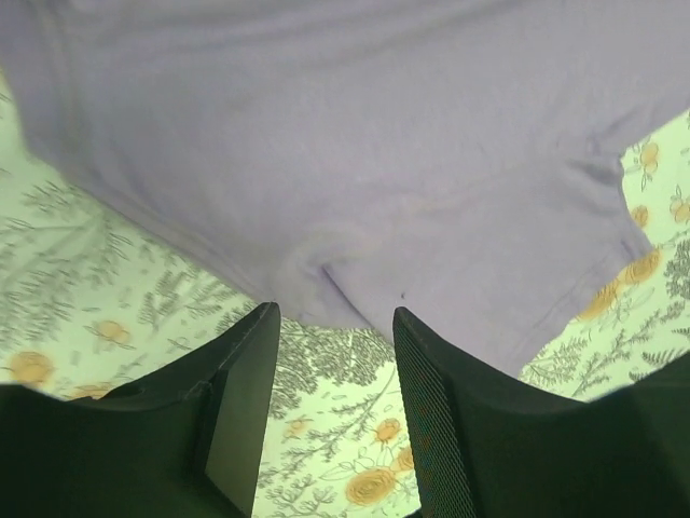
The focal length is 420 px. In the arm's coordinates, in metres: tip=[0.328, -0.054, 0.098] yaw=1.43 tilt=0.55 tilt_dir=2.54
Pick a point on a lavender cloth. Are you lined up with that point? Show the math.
Lavender cloth: pixel (358, 159)
Spot straight below the gripper: (294, 239)
Error right in the image ≈ 0.034 m
Error up in the image ≈ 0.040 m
Image right, in the arm's axes = (cos(yaw), sin(yaw)) = (cos(1.43), sin(1.43)) = (0.140, 0.990)
Image up, in the arm's axes = (-sin(yaw), cos(yaw)) = (-0.990, 0.140)
Move = error right × image right + error up × image up = 0.034 × (0.140, 0.990) + 0.040 × (-0.990, 0.140) = (-0.035, 0.039) m
Goal = tip + move = (0.328, -0.054) + (-0.035, 0.039) = (0.293, -0.015) m
Distance to move = √((-0.035)² + 0.039²) = 0.052 m
Lined up (within 0.02 m)? 0.052 ≥ 0.02, so no
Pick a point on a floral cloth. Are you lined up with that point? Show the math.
Floral cloth: pixel (101, 304)
Spot straight below the gripper: (294, 239)
Error right in the image ≈ -0.099 m
Error up in the image ≈ -0.027 m
Image right, in the arm's axes = (cos(yaw), sin(yaw)) = (cos(1.43), sin(1.43)) = (0.140, 0.990)
Image up, in the arm's axes = (-sin(yaw), cos(yaw)) = (-0.990, 0.140)
Move = error right × image right + error up × image up = -0.099 × (0.140, 0.990) + (-0.027) × (-0.990, 0.140) = (0.013, -0.102) m
Goal = tip + move = (0.328, -0.054) + (0.013, -0.102) = (0.341, -0.156) m
Distance to move = √(0.013² + (-0.102)²) = 0.103 m
Lined up (within 0.02 m)? 0.103 ≥ 0.02, so no
